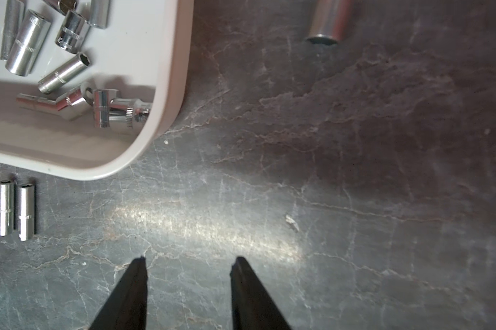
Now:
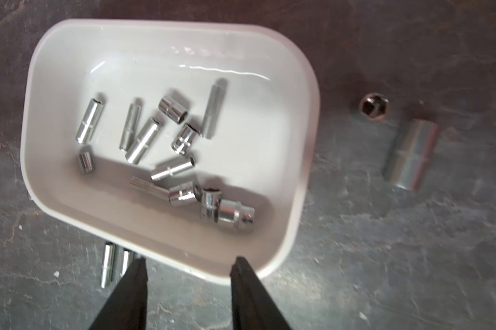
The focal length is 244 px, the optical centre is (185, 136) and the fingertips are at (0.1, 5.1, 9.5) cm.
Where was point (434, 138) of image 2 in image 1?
out of view
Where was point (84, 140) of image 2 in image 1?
out of view
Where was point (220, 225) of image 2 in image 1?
[116, 131]
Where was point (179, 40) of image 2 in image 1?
out of view
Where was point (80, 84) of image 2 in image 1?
out of view
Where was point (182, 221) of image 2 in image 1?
[78, 136]
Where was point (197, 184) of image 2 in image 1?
[92, 88]
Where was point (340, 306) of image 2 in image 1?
[264, 212]
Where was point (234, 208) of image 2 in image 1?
[128, 104]
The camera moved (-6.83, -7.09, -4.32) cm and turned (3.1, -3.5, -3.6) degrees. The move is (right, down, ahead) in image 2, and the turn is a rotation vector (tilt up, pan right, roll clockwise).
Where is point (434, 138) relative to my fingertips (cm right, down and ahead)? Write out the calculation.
Same point in image 1: out of view, so can't triangulate
Depth by eye ≈ 16.5 cm
Right of the camera ≈ 17.0 cm
Down from the camera ≈ 0.2 cm
Offset = (right, down, depth) - fingertips = (17.0, 0.2, 16.5) - (0.1, 5.1, 9.5) = (16.9, -4.9, 7.0) cm
Between the fingers? no
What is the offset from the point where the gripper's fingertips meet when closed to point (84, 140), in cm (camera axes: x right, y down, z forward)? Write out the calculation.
Same point in image 1: out of view, so can't triangulate
Depth by eye ≈ 27.8 cm
Right of the camera = (x - centre x) × depth / focal length = (84 - 185) × 27.8 / 244 = -11.5 cm
Down from the camera = (y - centre y) × depth / focal length = (140 - 136) × 27.8 / 244 = 0.5 cm
Offset = (right, down, depth) - fingertips = (-11.5, 0.5, 27.8) - (0.1, 5.1, 9.5) = (-11.6, -4.6, 18.3) cm
Between the fingers? no
